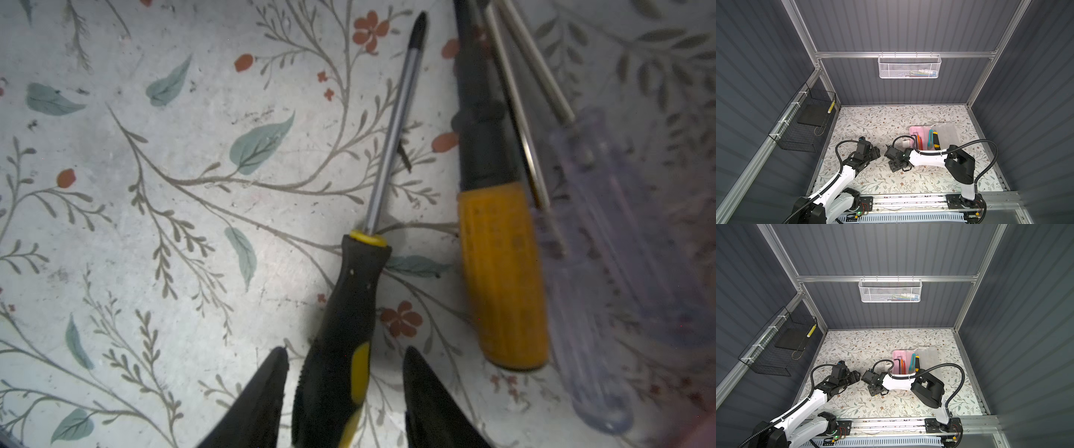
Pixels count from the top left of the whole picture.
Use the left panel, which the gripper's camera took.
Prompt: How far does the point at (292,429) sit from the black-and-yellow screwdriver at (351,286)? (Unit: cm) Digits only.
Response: 5.5

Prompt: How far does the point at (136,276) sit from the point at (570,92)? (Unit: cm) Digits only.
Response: 19.0

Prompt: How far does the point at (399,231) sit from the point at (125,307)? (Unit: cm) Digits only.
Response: 13.4

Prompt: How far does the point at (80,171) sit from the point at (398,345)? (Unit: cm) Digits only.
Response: 16.1

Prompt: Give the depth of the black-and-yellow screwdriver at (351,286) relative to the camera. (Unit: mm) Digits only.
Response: 88

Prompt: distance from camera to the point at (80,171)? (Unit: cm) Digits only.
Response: 11.6

